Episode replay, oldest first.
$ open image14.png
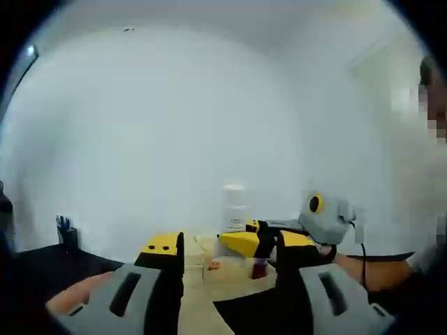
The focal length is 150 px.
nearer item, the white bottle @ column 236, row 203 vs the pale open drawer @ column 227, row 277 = The white bottle.
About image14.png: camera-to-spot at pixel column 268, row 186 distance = 68 centimetres.
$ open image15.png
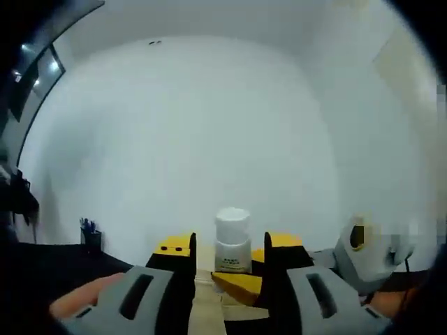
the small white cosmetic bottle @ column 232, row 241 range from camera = 11 centimetres.
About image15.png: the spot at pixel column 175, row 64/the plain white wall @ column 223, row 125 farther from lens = The spot at pixel column 175, row 64.
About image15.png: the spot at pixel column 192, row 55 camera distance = 81 centimetres.
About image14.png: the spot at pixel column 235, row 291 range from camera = 28 centimetres.
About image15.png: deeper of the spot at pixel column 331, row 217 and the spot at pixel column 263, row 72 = The spot at pixel column 263, row 72.
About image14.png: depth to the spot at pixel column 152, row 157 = 52 centimetres.
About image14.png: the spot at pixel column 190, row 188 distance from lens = 54 centimetres.
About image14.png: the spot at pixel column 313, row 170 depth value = 69 centimetres.
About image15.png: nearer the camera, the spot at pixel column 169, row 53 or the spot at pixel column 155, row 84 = The spot at pixel column 155, row 84.
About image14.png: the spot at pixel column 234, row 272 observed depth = 36 centimetres.
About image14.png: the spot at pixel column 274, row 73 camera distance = 94 centimetres.
